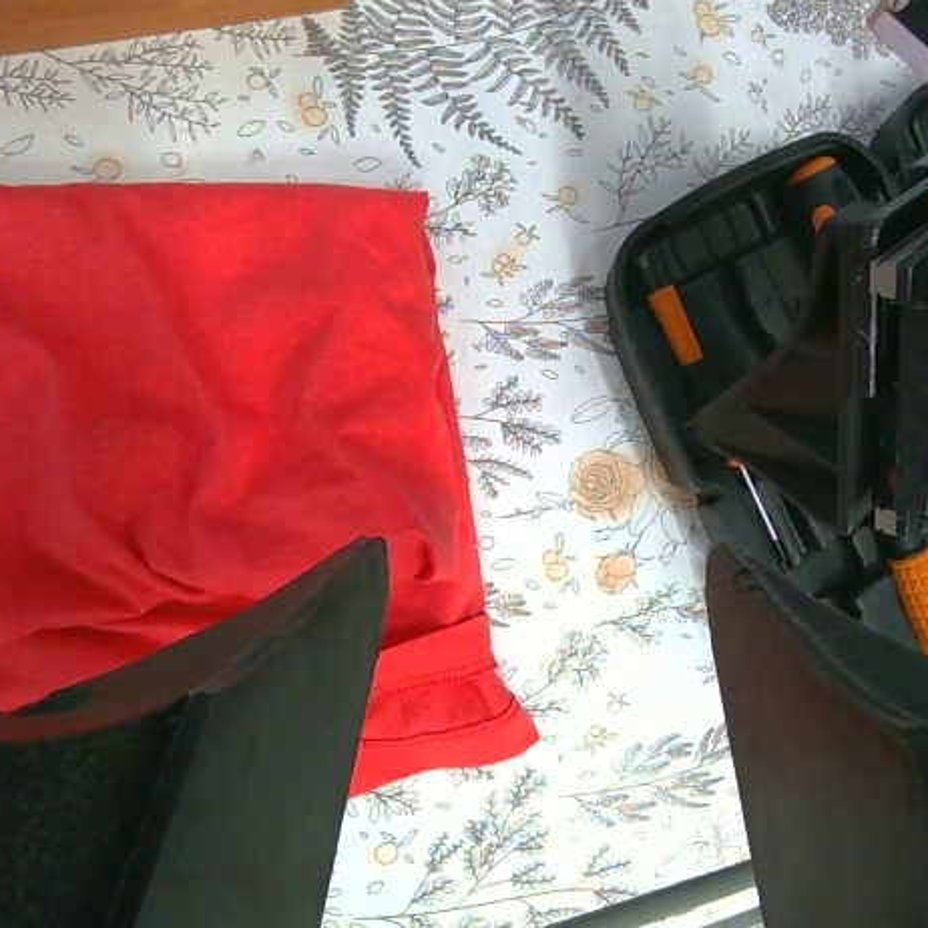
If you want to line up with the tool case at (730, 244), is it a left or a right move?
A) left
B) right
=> B)
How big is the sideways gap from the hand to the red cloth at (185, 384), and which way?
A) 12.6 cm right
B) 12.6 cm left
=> B)
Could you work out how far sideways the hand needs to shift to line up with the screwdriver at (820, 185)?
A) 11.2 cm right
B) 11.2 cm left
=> A)
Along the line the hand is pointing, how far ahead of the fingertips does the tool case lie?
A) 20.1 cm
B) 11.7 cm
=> A)
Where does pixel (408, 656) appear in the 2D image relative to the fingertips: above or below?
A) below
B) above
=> A)
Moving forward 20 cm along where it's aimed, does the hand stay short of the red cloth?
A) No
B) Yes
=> A)
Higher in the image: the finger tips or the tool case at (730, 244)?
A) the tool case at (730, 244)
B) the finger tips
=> A)
